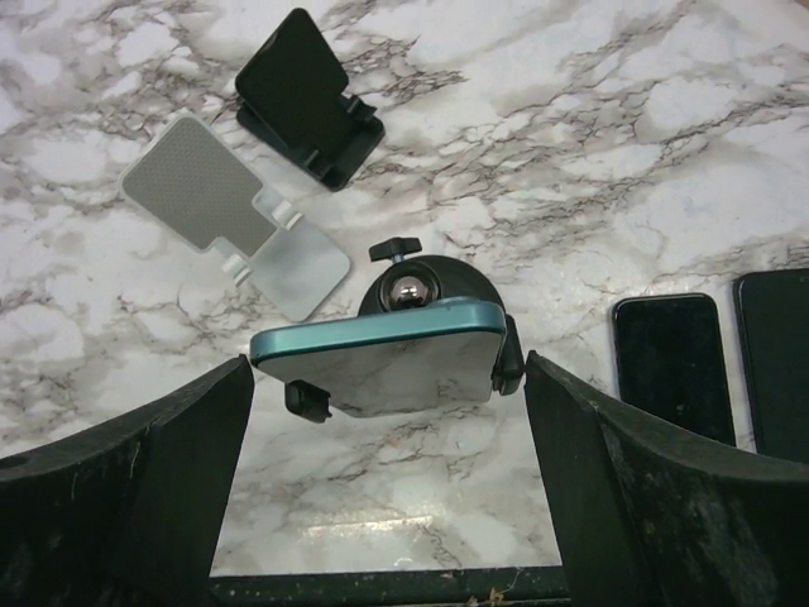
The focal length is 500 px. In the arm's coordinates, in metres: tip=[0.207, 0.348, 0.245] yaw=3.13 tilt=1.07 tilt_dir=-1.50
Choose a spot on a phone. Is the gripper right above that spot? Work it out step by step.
Phone: at (367, 331)
Spot straight below the gripper: (402, 376)
Gap right in the picture ~ -0.004 m
Gap up in the picture ~ 0.011 m
Picture right, in the arm's axes = (cos(yaw), sin(yaw)) = (cos(3.13), sin(3.13)) = (-1.000, 0.012)
Picture up, in the arm's axes = (-sin(yaw), cos(yaw)) = (-0.012, -1.000)
Move = gap right * picture right + gap up * picture up = -0.004 * (-1.000, 0.012) + 0.011 * (-0.012, -1.000) = (0.004, -0.011) m
Goal = tip + move = (0.207, 0.348) + (0.004, -0.011) = (0.211, 0.337) m
Distance to move = sqrt(0.004**2 + (-0.011)**2) = 0.012 m
Lined up (within 0.02 m)? 0.012 < 0.02, so yes
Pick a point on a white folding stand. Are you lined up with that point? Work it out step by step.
White folding stand: at (242, 229)
Spot straight below the gripper: (402, 376)
Gap right in the picture ~ -0.127 m
Gap up in the picture ~ 0.106 m
Picture right, in the arm's axes = (cos(yaw), sin(yaw)) = (cos(3.13), sin(3.13)) = (-1.000, 0.012)
Picture up, in the arm's axes = (-sin(yaw), cos(yaw)) = (-0.012, -1.000)
Move = gap right * picture right + gap up * picture up = -0.127 * (-1.000, 0.012) + 0.106 * (-0.012, -1.000) = (0.126, -0.108) m
Goal = tip + move = (0.207, 0.348) + (0.126, -0.108) = (0.333, 0.240) m
Distance to move = sqrt(0.126**2 + (-0.108)**2) = 0.166 m
Lined up (within 0.02 m)? 0.166 >= 0.02, so no
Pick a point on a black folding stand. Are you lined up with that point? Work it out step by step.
Black folding stand: at (297, 87)
Spot straight below the gripper: (402, 376)
Gap right in the picture ~ -0.088 m
Gap up in the picture ~ 0.200 m
Picture right, in the arm's axes = (cos(yaw), sin(yaw)) = (cos(3.13), sin(3.13)) = (-1.000, 0.012)
Picture up, in the arm's axes = (-sin(yaw), cos(yaw)) = (-0.012, -1.000)
Move = gap right * picture right + gap up * picture up = -0.088 * (-1.000, 0.012) + 0.200 * (-0.012, -1.000) = (0.086, -0.201) m
Goal = tip + move = (0.207, 0.348) + (0.086, -0.201) = (0.293, 0.147) m
Distance to move = sqrt(0.086**2 + (-0.201)**2) = 0.219 m
Lined up (within 0.02 m)? 0.219 >= 0.02, so no
